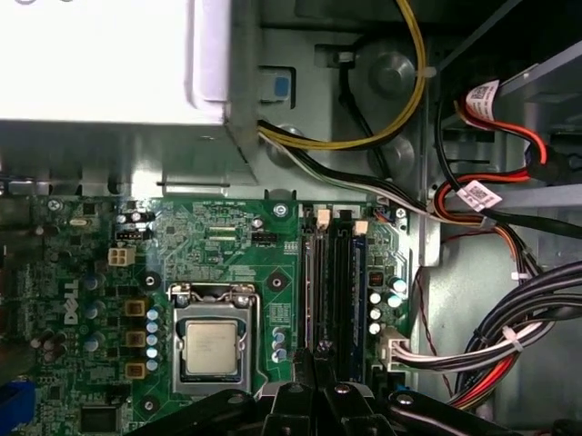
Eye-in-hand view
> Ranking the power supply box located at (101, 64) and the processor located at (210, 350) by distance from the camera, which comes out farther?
The processor.
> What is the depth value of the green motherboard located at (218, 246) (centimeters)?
Roughly 22 cm.
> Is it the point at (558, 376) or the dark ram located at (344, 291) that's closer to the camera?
The dark ram located at (344, 291).
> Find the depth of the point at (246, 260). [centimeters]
Roughly 22 cm.
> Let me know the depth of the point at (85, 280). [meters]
Roughly 0.21 m.
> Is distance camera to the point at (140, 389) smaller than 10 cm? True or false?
False.
